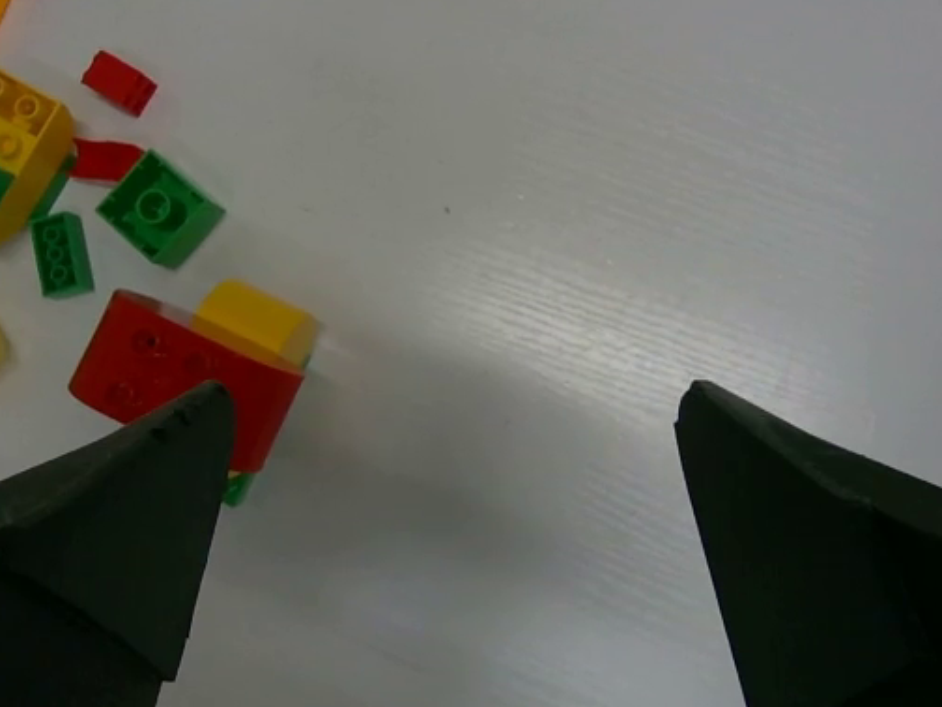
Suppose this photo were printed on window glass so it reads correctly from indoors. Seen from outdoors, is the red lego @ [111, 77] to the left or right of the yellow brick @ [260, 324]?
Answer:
right
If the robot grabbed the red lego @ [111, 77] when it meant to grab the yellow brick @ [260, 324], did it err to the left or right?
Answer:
left
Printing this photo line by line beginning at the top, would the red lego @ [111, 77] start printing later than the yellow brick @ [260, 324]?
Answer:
no
